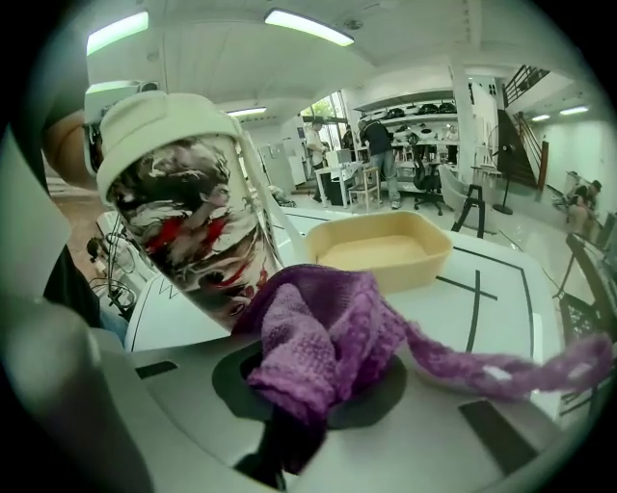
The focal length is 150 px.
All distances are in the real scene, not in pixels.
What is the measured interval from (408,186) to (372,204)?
835 millimetres

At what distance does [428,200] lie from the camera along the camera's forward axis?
2040 millimetres

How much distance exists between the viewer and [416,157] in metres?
1.721

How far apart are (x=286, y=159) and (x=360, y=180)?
326.3 centimetres

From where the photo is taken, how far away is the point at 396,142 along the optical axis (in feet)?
7.085

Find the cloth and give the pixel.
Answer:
[319,331]

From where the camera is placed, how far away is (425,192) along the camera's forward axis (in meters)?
2.114

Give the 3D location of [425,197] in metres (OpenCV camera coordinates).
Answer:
(2.038, -0.898, 2.103)

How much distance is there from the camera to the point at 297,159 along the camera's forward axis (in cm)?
506.3

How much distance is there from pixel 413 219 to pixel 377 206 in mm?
2665

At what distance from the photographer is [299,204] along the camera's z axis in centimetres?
386.9

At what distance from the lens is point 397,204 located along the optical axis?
7.482 feet

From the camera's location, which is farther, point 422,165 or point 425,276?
point 422,165

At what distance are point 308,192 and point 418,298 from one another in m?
4.832

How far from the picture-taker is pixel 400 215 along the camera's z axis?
0.213 m

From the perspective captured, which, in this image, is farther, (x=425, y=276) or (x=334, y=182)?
(x=334, y=182)

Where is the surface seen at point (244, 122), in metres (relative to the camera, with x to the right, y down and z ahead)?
(-2.183, -4.211, 3.733)

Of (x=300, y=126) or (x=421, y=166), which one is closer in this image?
(x=421, y=166)
